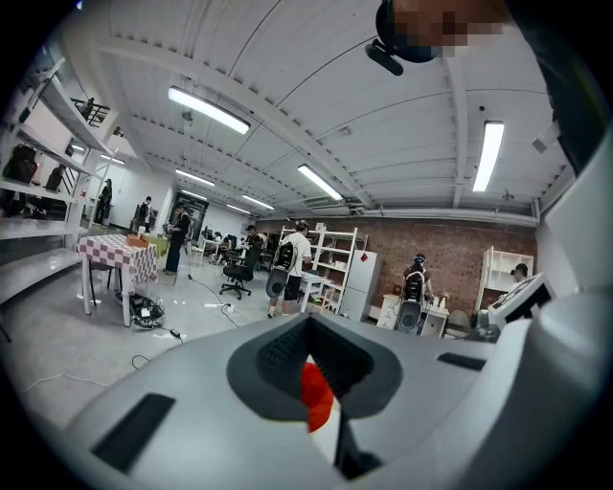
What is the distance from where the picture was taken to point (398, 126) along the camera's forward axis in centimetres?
128.2

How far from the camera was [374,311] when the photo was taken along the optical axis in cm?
288.7

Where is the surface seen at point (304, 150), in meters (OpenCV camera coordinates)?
(-0.053, -1.620, 2.256)

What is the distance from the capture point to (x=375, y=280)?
287.9 cm

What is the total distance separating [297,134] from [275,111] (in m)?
0.429

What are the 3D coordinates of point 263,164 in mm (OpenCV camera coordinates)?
(-974, -1793, 2935)

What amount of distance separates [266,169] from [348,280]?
10.358ft

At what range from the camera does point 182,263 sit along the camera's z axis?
317.5 centimetres

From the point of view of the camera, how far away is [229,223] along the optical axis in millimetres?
5063

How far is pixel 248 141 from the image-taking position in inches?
86.76

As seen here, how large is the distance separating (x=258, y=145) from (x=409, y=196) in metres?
3.259

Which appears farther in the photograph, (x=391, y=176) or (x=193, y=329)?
(x=391, y=176)

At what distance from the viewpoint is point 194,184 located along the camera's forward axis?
444.9 centimetres

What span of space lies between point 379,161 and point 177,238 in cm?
386.8

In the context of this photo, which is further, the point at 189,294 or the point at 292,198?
the point at 292,198

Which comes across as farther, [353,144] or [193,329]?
[353,144]

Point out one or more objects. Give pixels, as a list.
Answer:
- bowl (316, 394)

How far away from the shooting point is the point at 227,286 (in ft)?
8.967
